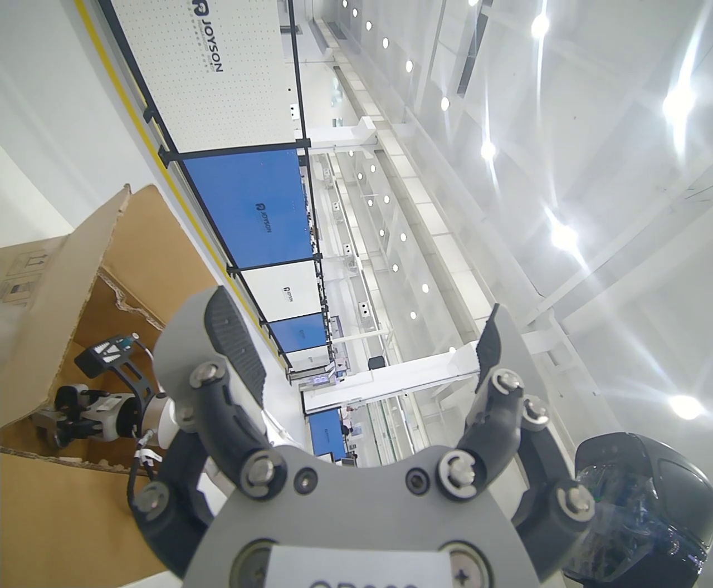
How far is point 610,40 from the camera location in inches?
118.99

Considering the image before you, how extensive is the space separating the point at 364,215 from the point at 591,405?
24.792 feet

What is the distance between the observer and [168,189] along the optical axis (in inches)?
80.19

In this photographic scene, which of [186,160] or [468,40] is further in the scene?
[468,40]

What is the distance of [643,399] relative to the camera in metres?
3.76

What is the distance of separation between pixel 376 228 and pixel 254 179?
21.997 feet

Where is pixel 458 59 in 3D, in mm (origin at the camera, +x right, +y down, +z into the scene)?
(1995, -5015, 5426)

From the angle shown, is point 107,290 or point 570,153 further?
point 570,153

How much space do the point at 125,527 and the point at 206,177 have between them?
2.60 metres

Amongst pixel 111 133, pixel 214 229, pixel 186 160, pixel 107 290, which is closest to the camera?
pixel 107 290

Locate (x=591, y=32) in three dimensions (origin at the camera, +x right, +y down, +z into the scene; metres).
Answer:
(3.174, -3.667, 3.203)

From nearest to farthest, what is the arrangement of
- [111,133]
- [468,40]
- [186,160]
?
[111,133], [186,160], [468,40]

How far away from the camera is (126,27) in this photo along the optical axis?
139.5cm

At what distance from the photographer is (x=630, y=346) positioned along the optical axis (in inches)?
152.68

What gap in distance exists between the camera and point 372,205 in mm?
8859

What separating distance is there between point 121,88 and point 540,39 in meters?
5.71

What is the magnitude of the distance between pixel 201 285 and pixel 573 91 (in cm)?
569.2

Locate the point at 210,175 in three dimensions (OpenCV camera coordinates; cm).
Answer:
(-133.2, -102.6, 224.0)

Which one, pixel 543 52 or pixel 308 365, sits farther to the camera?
pixel 308 365

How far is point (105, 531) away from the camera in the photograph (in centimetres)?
24.2

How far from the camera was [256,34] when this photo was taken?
1.59 metres

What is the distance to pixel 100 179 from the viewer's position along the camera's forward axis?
4.467ft

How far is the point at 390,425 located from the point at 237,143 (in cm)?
794.2
